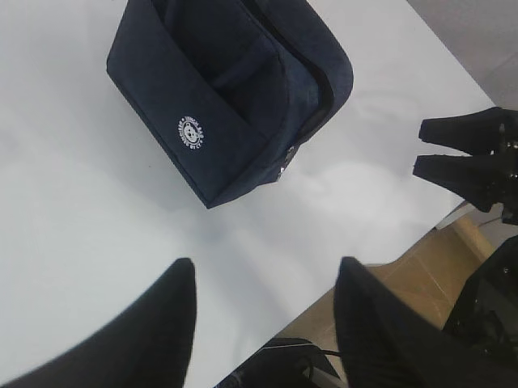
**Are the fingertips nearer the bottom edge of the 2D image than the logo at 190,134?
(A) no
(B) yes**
B

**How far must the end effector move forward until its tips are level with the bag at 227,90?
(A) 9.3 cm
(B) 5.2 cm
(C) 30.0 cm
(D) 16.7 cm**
C

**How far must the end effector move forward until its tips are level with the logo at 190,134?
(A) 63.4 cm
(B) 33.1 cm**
B

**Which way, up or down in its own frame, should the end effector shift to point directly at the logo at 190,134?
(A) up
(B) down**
B

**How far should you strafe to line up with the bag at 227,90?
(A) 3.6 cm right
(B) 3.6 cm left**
B

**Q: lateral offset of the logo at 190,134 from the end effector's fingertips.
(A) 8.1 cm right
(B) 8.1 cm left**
B

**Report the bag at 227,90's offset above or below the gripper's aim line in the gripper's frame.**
1.8 cm up.

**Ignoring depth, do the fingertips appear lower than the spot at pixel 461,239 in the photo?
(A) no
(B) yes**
B

